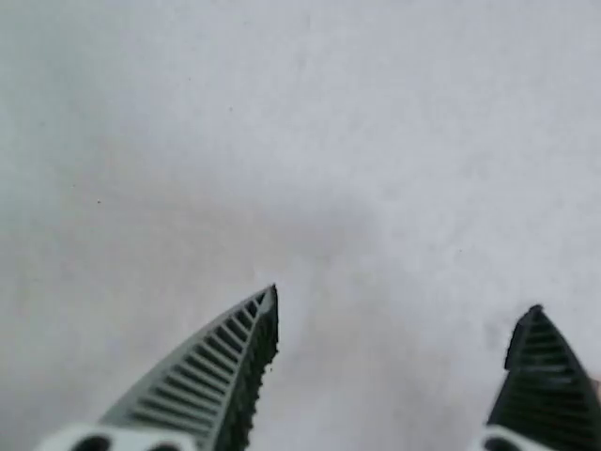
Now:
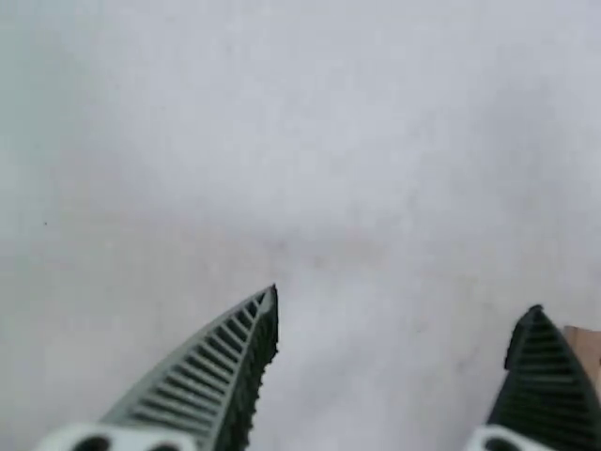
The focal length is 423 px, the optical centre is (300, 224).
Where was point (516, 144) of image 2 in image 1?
[563, 191]
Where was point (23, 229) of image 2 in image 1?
[73, 200]
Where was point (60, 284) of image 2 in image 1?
[102, 259]
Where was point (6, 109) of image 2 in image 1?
[71, 78]
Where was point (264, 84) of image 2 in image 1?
[329, 94]
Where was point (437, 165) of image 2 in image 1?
[485, 199]
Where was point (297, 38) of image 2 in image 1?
[366, 55]
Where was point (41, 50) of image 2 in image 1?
[114, 26]
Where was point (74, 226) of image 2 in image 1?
[124, 204]
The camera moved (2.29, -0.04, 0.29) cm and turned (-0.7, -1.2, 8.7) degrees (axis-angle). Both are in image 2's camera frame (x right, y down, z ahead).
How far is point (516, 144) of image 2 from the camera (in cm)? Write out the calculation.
Same point in image 1: (563, 191)
Lens distortion: small
Without the rotation = (563, 191) rotated by (0.7, 1.2, -8.7) degrees = (567, 145)
Parallax in x = 567 - 516 = 51 px
Pixels from centre = 567 - 300 = 267 px
Depth = (focal length · move right - pixels from centre · move ahead) / parallax = (423 · 2.29 - 267 · 0.29) / 51 = (968.67 - 77.43) / 51 = 891.24 / 51 = 17.5 cm
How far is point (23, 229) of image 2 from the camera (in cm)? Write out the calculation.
Same point in image 1: (73, 200)
Lens distortion: small
Without the rotation = (73, 200) rotated by (0.7, 1.2, -8.7) degrees = (83, 229)
Parallax in x = 83 - 23 = 60 px
Pixels from centre = 83 - 300 = -217 px
Depth = (focal length · move right - pixels from centre · move ahead) / parallax = (423 · 2.29 - (-217) · 0.29) / 60 = (968.67 - (-62.93)) / 60 = 1031.6 / 60 = 17.2 cm
